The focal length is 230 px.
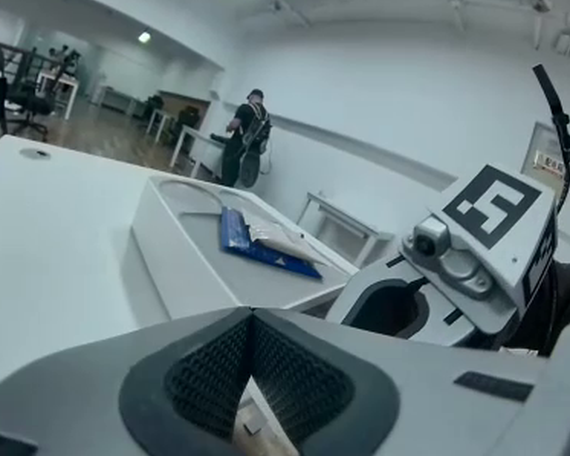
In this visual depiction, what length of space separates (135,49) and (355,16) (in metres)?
4.566

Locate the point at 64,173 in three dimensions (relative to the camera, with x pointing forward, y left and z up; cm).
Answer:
(29.5, 39.0, 8.7)

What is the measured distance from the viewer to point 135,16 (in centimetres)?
225.3

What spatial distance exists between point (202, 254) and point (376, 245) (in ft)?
7.801

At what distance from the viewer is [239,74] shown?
367.4cm

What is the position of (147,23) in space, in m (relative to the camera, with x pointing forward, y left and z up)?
(2.447, 2.136, 3.275)

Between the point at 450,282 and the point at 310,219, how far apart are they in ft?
8.726

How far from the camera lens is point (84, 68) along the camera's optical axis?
3144 mm

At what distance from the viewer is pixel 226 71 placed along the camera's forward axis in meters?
3.747

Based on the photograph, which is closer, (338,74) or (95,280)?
(95,280)

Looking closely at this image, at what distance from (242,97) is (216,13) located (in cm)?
174.4

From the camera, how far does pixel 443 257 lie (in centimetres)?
15.1

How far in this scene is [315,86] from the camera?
2.726m

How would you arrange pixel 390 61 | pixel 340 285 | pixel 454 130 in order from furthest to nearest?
pixel 390 61 → pixel 454 130 → pixel 340 285

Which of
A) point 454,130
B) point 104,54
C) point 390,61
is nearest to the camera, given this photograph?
point 454,130

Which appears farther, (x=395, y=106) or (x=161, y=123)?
(x=161, y=123)

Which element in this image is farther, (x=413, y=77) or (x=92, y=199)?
(x=413, y=77)

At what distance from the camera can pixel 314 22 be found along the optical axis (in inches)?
105.93

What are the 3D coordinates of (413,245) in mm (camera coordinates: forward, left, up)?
(172, -99, -15)

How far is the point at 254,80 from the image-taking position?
11.244 ft

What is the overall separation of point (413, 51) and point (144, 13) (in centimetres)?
395.9

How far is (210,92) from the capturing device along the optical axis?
3.998 metres

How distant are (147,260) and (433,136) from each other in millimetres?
2477
